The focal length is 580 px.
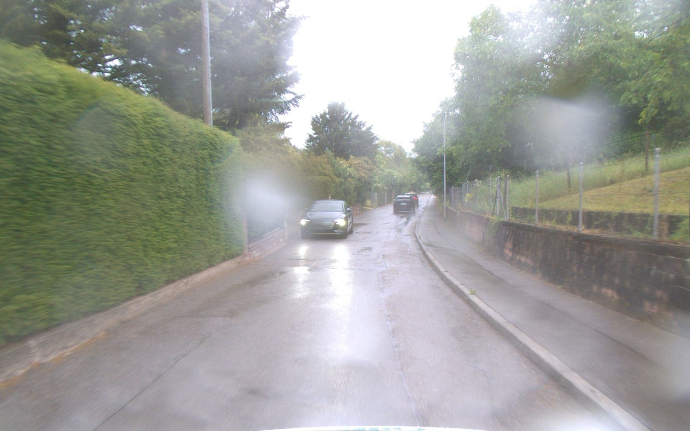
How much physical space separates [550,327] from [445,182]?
92.6ft

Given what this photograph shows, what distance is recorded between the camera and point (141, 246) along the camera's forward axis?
775 centimetres

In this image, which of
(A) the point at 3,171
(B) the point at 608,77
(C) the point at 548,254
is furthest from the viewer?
(B) the point at 608,77

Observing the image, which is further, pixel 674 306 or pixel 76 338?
pixel 674 306

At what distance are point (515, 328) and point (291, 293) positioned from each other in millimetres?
4390

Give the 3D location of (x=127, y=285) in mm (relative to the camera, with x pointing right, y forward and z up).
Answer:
(-2883, 7491, -906)

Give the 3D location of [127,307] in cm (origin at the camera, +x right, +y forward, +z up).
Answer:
(-289, 751, -118)

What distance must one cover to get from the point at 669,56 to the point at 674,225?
15.4 ft

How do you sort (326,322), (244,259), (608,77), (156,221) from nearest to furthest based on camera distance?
(326,322) < (156,221) < (244,259) < (608,77)

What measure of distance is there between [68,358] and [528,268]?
9.21 m

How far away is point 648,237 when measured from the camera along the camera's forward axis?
25.3 ft

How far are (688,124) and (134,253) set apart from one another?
2307 centimetres

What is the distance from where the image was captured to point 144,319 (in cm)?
772

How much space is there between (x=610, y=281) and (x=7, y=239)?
7.46 meters

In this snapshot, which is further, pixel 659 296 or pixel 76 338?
pixel 659 296

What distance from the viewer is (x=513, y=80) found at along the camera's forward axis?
2357cm

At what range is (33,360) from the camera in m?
5.36

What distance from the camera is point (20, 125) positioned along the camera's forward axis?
5001 mm

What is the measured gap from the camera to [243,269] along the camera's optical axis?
42.9ft

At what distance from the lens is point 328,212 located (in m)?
23.8

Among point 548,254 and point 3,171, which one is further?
point 548,254

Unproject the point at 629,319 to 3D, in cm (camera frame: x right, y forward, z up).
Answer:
(351, 731, -128)

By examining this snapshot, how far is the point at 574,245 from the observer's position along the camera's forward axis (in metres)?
9.64
